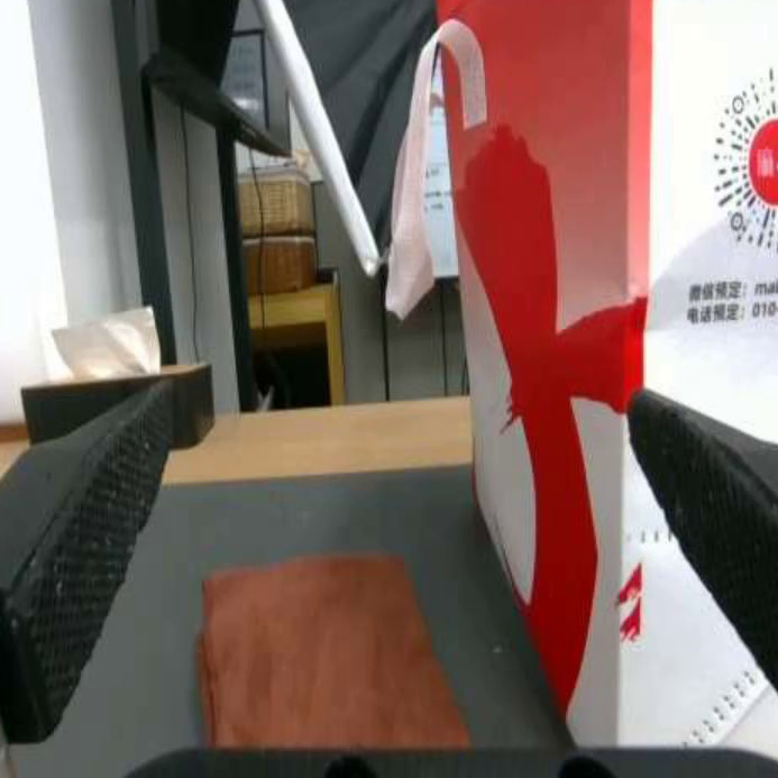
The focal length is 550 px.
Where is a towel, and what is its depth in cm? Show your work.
Pixel: (322, 649)
Opposite edges: (199, 651), (432, 651)
Size in pixels = 432 - 199 = 233 px
Real size ~ 12.0 cm
Distance from the camera = focal length * real size / size in pixels = 550 * 12.0 / 233 = 28.3 cm
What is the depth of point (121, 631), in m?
0.365
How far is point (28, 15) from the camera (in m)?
0.816
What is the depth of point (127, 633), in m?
0.361
